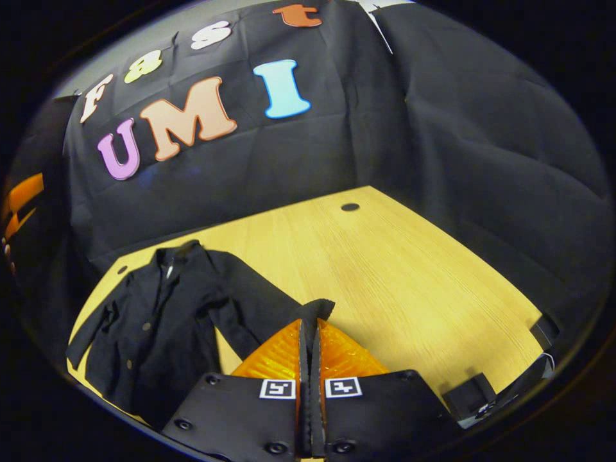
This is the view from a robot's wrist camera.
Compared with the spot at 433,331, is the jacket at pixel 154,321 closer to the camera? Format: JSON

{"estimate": false}

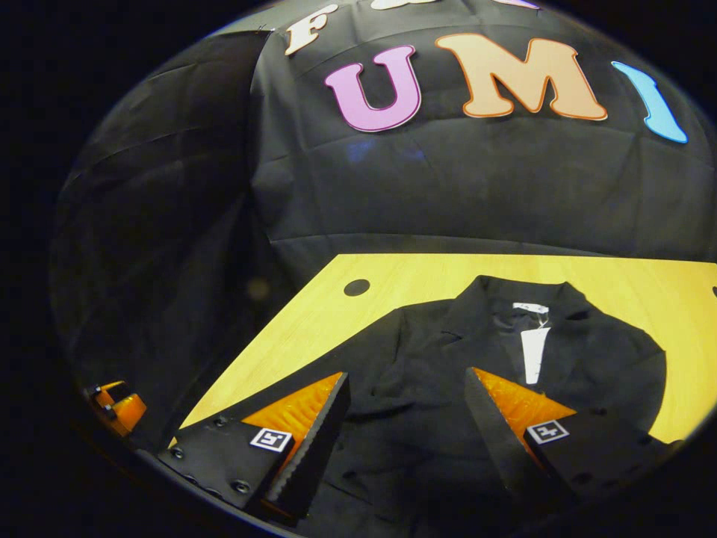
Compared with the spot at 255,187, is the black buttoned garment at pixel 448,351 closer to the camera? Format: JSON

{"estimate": true}

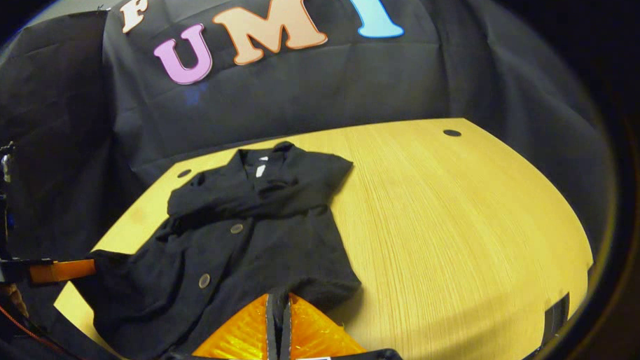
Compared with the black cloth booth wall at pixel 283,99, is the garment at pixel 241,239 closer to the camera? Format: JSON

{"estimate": true}

